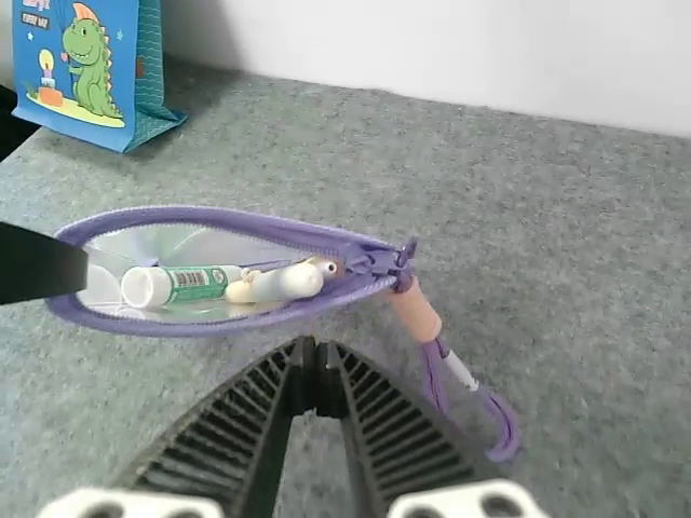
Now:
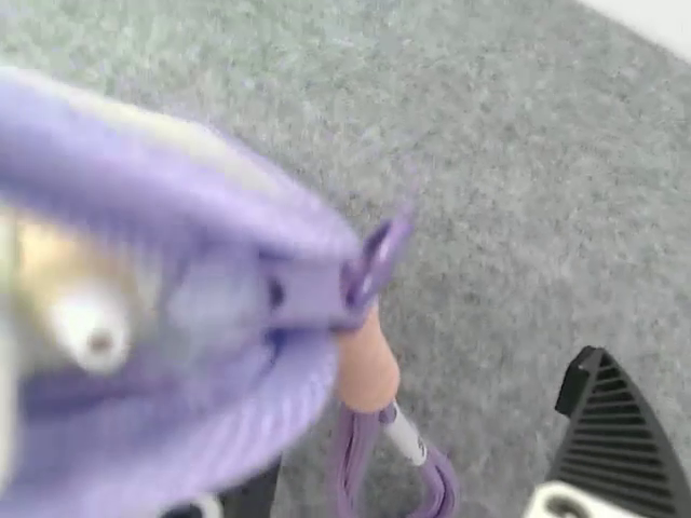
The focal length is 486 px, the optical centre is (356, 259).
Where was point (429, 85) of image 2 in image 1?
[441, 195]
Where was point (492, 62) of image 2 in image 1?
[479, 169]
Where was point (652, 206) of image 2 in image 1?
[613, 223]
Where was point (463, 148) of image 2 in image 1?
[473, 225]
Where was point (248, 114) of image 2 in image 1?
hidden
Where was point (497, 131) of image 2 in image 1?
[492, 208]
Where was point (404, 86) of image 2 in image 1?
[426, 200]
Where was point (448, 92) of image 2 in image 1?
[455, 194]
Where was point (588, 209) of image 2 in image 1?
[569, 236]
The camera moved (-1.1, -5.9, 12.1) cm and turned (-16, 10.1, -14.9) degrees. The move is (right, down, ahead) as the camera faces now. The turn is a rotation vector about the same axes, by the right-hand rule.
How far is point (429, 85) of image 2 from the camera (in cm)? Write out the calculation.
Same point in image 1: (441, 195)
Lens distortion: small
With the camera's turn undone = (441, 195) rotated by (16, -10.1, 14.9) degrees = (391, 67)
Disparity in x = 391 - 429 = -38 px
Pixels from centre = 391 - 356 = 35 px
Depth = (focal length * move right - pixels from centre * move ahead) / disparity = (486 * (-1.1) - 35 * 12.1) / (-38) = (-534.6 - 423.5) / (-38) = -958.1 / (-38) = 25.2 cm
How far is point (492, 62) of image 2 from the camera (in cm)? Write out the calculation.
Same point in image 1: (479, 169)
Lens distortion: small
With the camera's turn undone = (479, 169) rotated by (16, -10.1, 14.9) degrees = (436, 51)
Disparity in x = 436 - 492 = -56 px
Pixels from centre = 436 - 356 = 80 px
Depth = (focal length * move right - pixels from centre * move ahead) / disparity = (486 * (-1.1) - 80 * 12.1) / (-56) = (-534.6 - 968) / (-56) = -1502.6 / (-56) = 26.8 cm
